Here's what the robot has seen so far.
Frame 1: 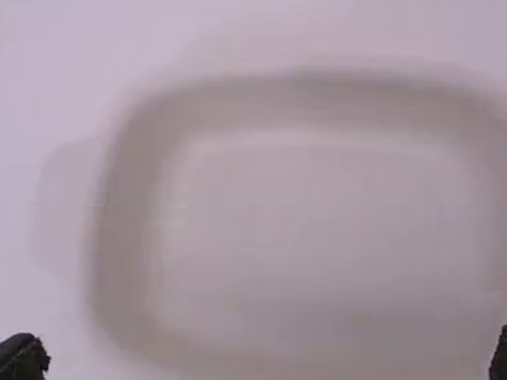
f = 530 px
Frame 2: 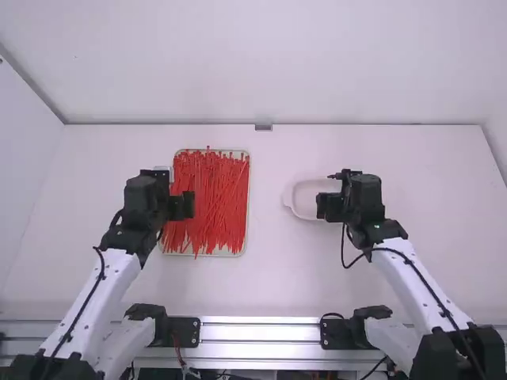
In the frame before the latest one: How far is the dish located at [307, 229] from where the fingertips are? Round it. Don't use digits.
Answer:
Sixteen centimetres.
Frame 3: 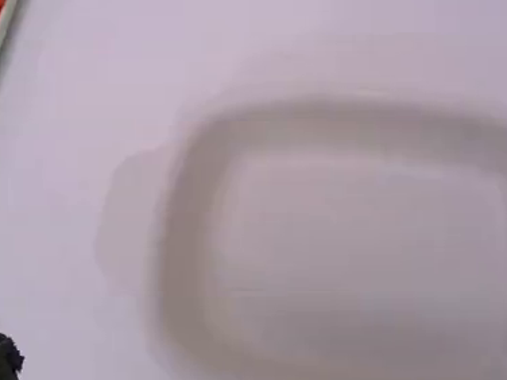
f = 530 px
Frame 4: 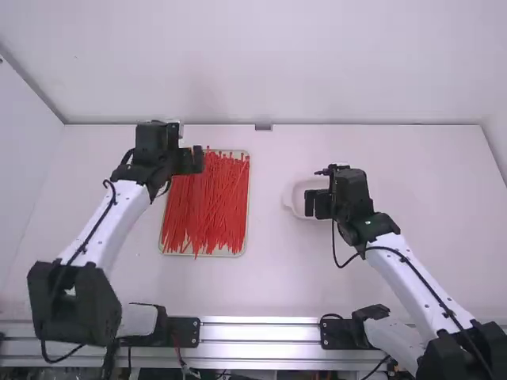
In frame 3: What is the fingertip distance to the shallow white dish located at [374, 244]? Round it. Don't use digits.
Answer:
Eighteen centimetres.
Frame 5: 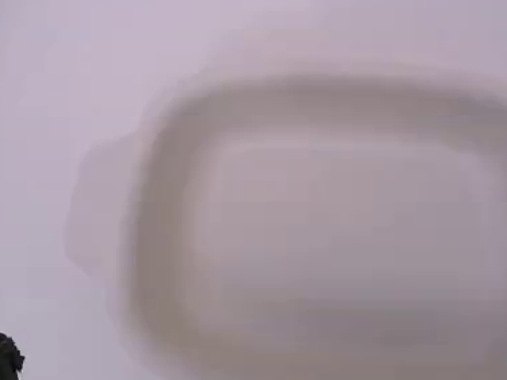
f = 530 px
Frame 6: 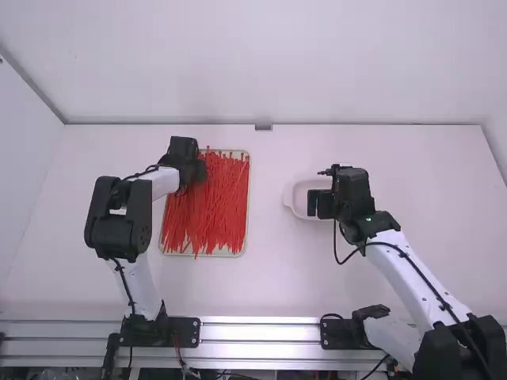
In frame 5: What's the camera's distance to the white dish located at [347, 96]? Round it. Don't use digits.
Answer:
Twenty-five centimetres.
